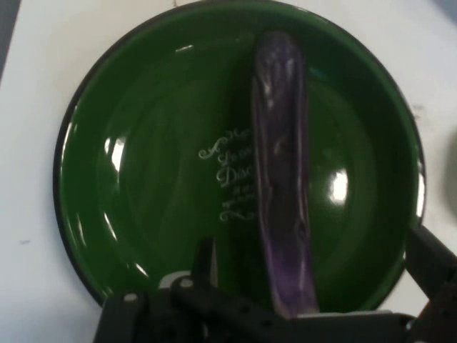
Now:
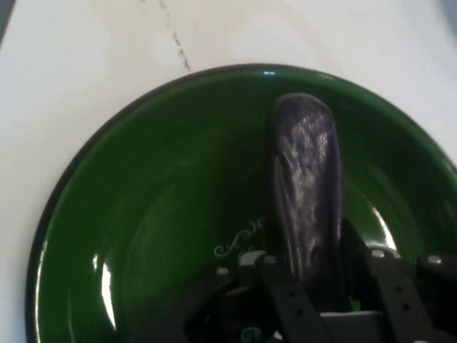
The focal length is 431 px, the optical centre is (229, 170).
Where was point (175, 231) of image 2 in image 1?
[167, 139]
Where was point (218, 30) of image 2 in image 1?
out of view
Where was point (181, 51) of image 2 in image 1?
out of view
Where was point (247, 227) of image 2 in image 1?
[225, 135]
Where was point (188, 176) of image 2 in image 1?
[176, 95]
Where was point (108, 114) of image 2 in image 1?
[111, 45]
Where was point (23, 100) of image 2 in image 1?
[41, 34]
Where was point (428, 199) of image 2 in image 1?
[373, 108]
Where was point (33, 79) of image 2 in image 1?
[48, 17]
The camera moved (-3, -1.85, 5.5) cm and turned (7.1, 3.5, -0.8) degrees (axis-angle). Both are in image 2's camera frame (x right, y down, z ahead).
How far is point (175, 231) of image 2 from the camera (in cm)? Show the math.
Same point in image 1: (167, 139)
Lens distortion: small
Without the rotation = (167, 139) rotated by (-7.1, -3.5, 0.8) degrees = (140, 191)
Disparity in y = 191 - 231 = -40 px
Pixels from centre = 191 - 170 = 21 px
Depth = (focal length * move down - pixels from centre * move ahead) / disparity = (431 * (-1.85) - 21 * 5.5) / (-40) = (-797.35 - 115.5) / (-40) = -912.85 / (-40) = 22.8 cm
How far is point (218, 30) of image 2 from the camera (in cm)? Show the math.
Same point in image 1: out of view, so can't triangulate
Depth by eye: about 26.9 cm
